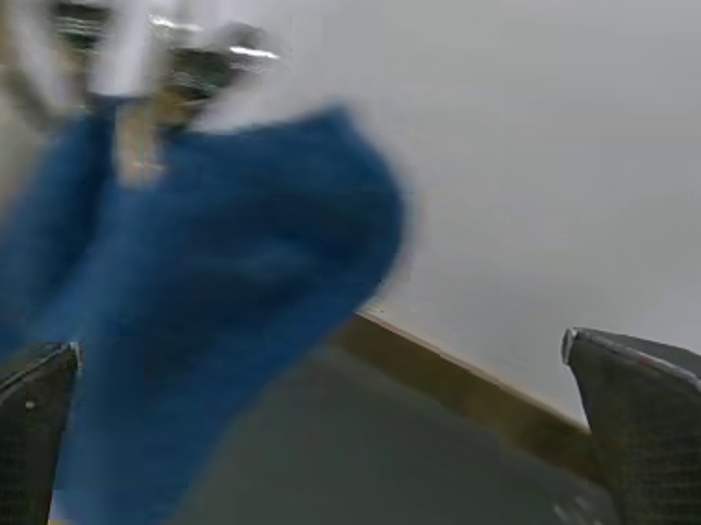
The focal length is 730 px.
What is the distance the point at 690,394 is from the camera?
0.081 m

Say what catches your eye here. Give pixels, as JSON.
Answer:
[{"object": "blue socks", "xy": [198, 313]}]

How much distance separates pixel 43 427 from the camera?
0.281ft

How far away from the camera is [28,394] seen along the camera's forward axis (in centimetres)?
8.0

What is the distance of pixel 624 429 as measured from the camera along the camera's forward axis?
0.310ft

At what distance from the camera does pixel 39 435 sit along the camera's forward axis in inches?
3.30

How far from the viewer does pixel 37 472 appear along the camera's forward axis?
83mm

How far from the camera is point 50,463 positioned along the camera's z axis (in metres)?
0.090

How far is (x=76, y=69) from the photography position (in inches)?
9.67
